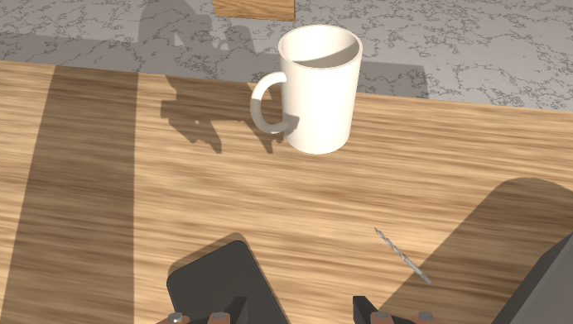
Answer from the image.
Am I right that the point at <97, 43> is closer to the camera than the phone @ <219, 288>, or not? Reply YES or NO. NO.
Q: distance between the phone @ <219, 288> and the point at <567, 47> (cm)? A rough figure will do. Answer in a sentence. Taking depth into account, the phone @ <219, 288> and the point at <567, 47> are 219 centimeters apart.
The point at <389, 104> or the point at <113, 213>: which one is farther away from the camera? Answer in a sentence. Between the point at <389, 104> and the point at <113, 213>, the more distant from the lens is the point at <389, 104>.
Estimate the camera's range to the mug @ <314, 89>. Report lengths in cm. A rough figure will do. Answer in a sentence. Seen from the camera, the mug @ <314, 89> lies at a depth of 29 centimeters.
Depth estimate for the point at <375, 135>, please. Report lengths in cm. A rough figure will do. Answer in a sentence. The point at <375, 135> has a depth from the camera of 37 centimeters.
If I drew a straight line from the point at <113, 213> to the mug @ <314, 89>, how long would it be (cm)? A rough figure will do. Answer in a sentence. The real-world distance between the point at <113, 213> and the mug @ <314, 89> is approximately 22 centimeters.
